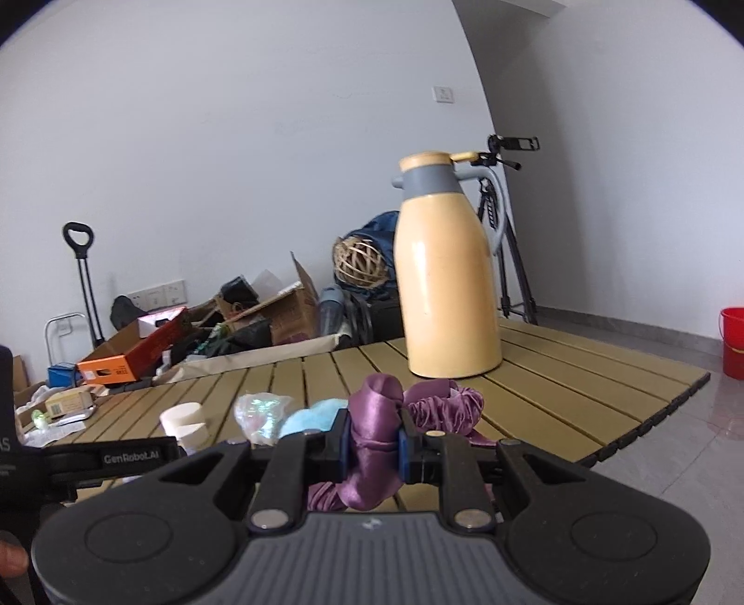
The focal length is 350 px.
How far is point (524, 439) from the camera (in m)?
0.281
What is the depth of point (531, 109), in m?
2.047
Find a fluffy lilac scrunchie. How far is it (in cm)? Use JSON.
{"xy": [437, 404], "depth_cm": 15.5}
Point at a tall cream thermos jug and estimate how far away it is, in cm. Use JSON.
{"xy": [442, 251], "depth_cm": 42.7}
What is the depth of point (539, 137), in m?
2.092
